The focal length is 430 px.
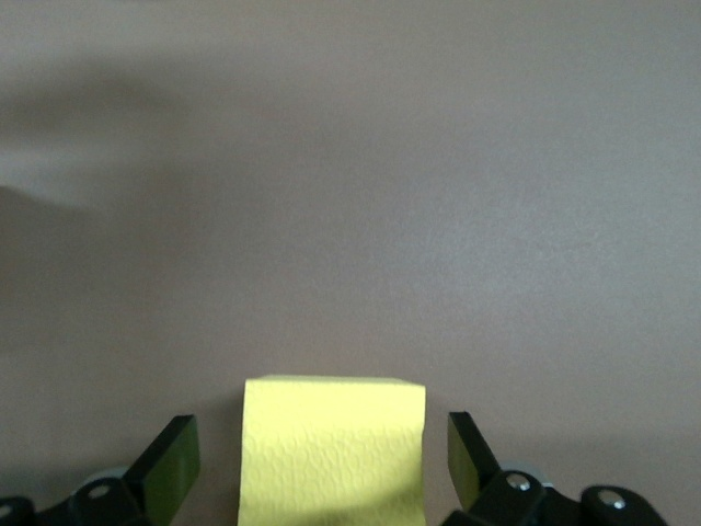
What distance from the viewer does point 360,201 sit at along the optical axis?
222mm

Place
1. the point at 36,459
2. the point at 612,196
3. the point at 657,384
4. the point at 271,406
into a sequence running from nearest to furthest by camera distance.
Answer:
the point at 271,406 → the point at 36,459 → the point at 657,384 → the point at 612,196

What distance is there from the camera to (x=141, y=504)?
11.0 cm

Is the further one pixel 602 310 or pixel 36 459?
pixel 602 310

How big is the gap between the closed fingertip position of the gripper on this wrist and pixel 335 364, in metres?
0.04

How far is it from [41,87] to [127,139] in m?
0.06

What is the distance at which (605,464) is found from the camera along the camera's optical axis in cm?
20.1

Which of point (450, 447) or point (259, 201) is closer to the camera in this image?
point (450, 447)

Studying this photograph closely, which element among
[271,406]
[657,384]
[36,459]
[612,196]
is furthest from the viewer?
[612,196]

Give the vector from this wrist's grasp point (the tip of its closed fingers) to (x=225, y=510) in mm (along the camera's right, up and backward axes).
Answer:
(-47, -51, -25)

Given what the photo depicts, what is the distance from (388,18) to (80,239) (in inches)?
8.21

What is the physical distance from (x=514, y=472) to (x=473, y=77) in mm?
211

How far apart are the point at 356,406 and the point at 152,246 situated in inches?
5.36

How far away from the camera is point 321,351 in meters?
0.20

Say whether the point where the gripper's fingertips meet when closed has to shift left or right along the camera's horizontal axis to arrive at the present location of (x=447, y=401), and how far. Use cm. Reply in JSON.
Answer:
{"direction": "right", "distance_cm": 5.6}

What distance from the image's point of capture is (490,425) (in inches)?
7.97

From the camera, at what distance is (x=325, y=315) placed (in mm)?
209

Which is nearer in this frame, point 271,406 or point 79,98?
point 271,406

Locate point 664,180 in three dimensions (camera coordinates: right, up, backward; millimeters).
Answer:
(175, 47, -236)

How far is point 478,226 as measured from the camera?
8.78 inches

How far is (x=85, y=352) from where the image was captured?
19.9 cm

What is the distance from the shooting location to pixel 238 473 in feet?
0.63

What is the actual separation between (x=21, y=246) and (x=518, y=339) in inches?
9.91

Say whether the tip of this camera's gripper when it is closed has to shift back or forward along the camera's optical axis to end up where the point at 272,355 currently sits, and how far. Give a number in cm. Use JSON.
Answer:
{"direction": "forward", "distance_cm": 3.9}

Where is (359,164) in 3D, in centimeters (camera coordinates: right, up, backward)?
(0.4, 5.3, -22.6)

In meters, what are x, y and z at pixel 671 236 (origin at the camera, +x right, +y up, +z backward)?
(0.174, 0.016, -0.228)

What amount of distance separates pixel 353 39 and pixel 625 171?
0.562 feet
